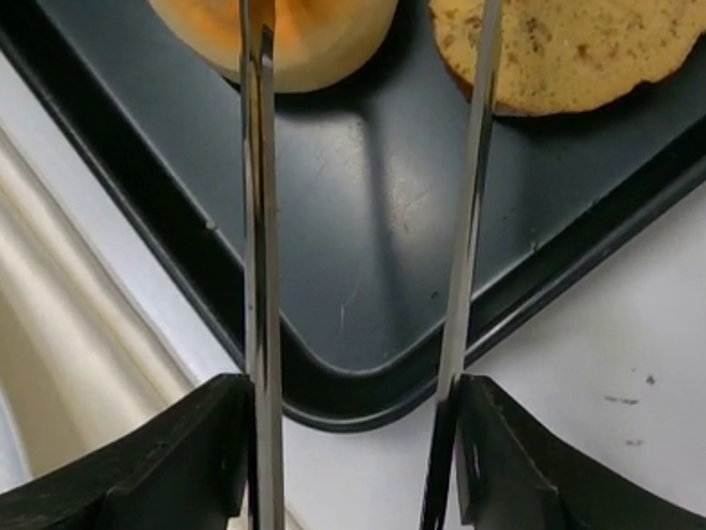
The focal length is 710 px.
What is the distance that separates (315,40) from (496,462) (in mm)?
155

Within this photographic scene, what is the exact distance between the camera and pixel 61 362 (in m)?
0.264

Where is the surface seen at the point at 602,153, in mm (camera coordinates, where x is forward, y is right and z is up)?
(235, 84, 37)

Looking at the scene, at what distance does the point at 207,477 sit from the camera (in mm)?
120

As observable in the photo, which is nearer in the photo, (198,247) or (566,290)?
(566,290)

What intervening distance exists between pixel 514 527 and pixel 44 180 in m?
0.248

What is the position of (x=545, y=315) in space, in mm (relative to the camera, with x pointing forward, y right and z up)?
(238, 66, -17)

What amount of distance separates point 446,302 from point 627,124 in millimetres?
85

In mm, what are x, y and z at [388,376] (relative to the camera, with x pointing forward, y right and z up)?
(244, 13, -39)

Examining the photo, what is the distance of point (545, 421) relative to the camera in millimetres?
237

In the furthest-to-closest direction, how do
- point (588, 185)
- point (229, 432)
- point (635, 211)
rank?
point (588, 185)
point (635, 211)
point (229, 432)

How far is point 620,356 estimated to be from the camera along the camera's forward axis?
232mm

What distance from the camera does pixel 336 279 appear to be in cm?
25.3

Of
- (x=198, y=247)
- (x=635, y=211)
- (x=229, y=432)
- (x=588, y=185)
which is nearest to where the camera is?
(x=229, y=432)

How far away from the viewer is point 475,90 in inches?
8.83

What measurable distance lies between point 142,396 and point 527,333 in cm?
14.0

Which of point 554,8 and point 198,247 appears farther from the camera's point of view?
point 198,247

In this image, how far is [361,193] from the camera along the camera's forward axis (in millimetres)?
253

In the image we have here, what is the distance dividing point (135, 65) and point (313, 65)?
0.087m

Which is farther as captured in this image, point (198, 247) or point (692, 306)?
point (198, 247)

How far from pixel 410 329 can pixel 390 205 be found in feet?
0.145

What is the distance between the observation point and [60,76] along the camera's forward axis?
266 millimetres

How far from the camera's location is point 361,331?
0.822 ft
